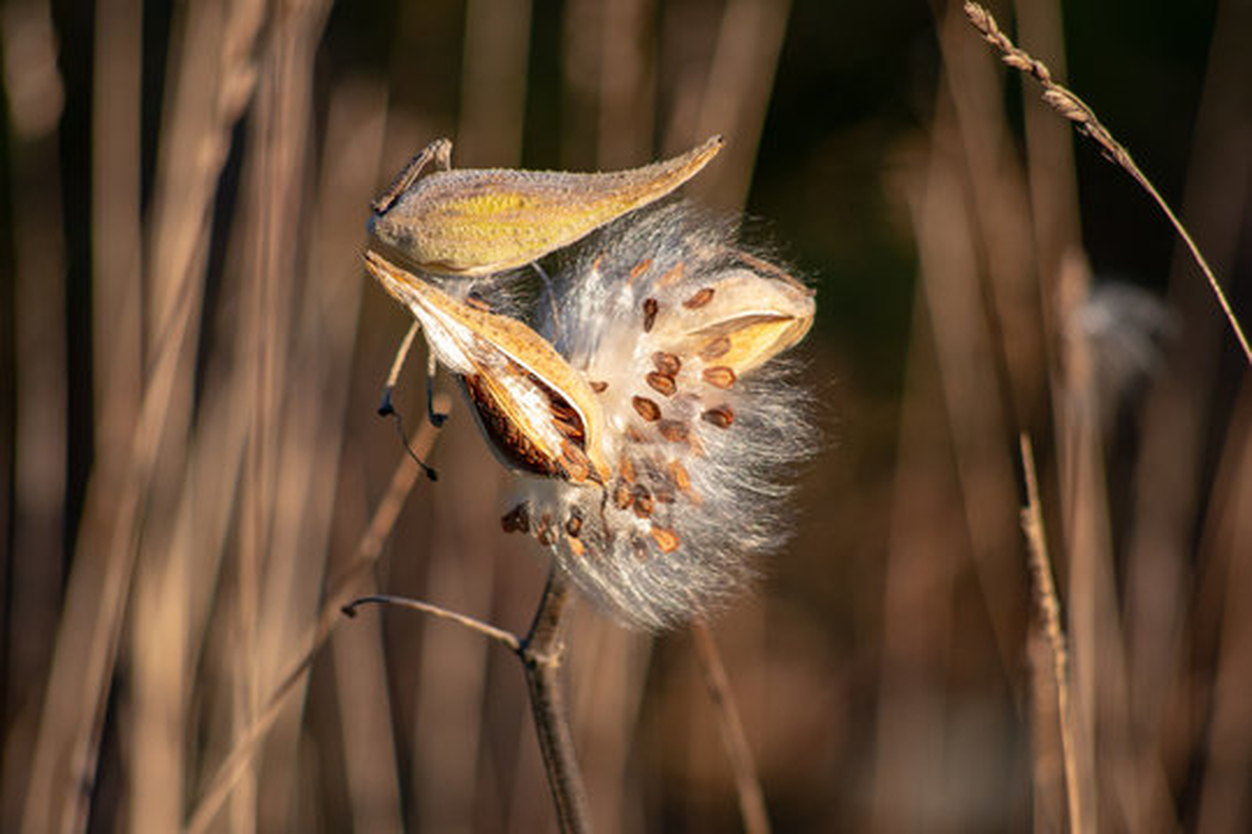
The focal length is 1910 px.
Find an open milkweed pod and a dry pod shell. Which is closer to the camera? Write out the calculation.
Open milkweed pod: pixel (675, 418), depth ≈ 51.4 cm
Dry pod shell: pixel (513, 207), depth ≈ 46.3 cm
Comparison: 46.3 < 51.4
Closer to the camera: dry pod shell
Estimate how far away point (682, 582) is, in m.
0.521
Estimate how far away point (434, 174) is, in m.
0.474
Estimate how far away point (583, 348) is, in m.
0.512
